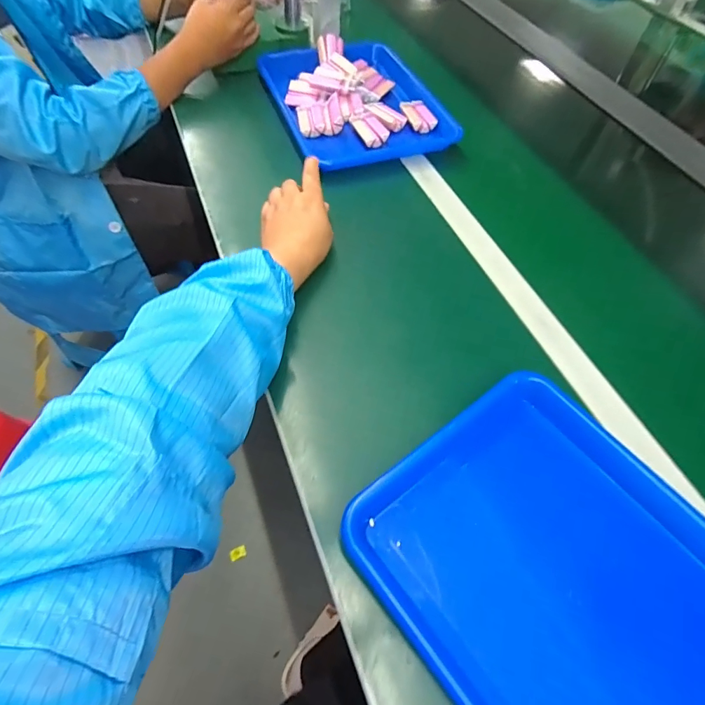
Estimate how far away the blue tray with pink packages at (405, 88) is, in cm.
70.4
